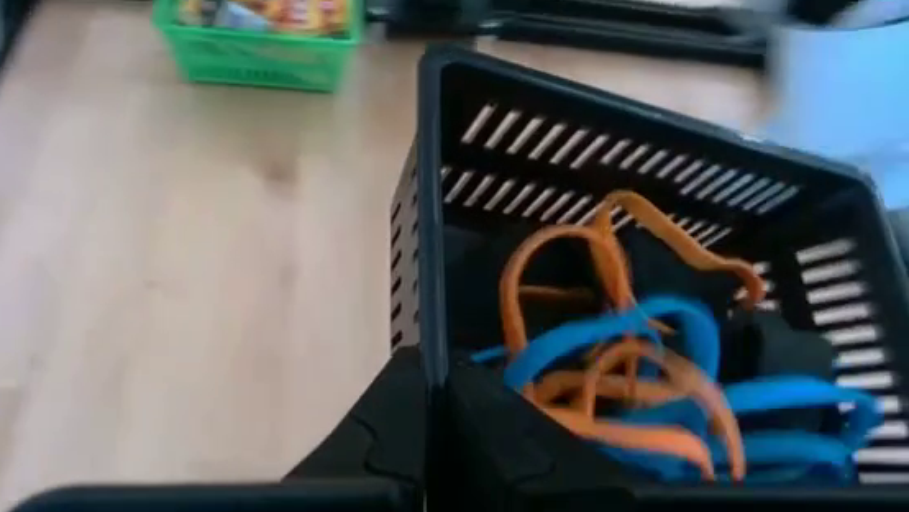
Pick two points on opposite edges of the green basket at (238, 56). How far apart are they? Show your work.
Actual size ≈ 14.4 cm
Edges: (168, 40), (360, 40)
Apparent size = 360 − 168 = 192 px
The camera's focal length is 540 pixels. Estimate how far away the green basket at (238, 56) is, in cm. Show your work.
Distance from the camera = focal length × actual size / apparent size = 540 × 14.4 / 192 = 40.5 cm
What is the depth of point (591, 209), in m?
0.189
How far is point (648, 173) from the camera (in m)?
0.178
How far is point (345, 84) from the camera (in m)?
0.460
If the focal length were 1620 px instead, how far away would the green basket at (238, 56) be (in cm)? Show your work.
Distance from the camera = focal length × actual size / apparent size = 1620 × 14.4 / 192 = 121.5 cm
